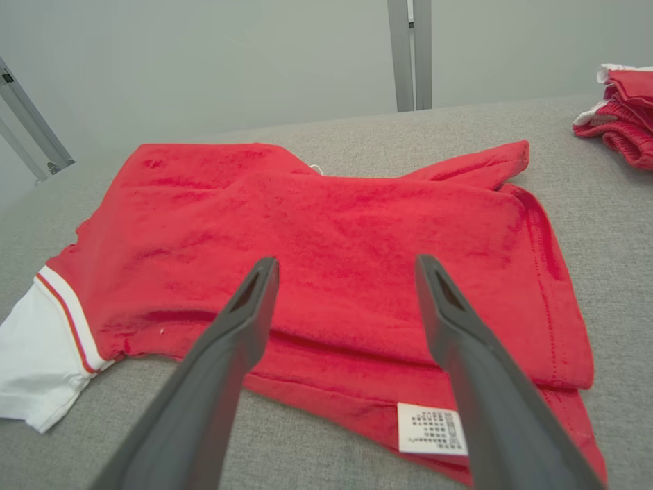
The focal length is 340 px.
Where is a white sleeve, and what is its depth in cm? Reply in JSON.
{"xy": [18, 377], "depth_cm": 22.4}
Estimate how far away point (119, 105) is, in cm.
86.9
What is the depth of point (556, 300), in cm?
18.6
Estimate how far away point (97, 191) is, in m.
0.433
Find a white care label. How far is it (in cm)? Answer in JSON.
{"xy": [431, 432], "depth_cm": 14.5}
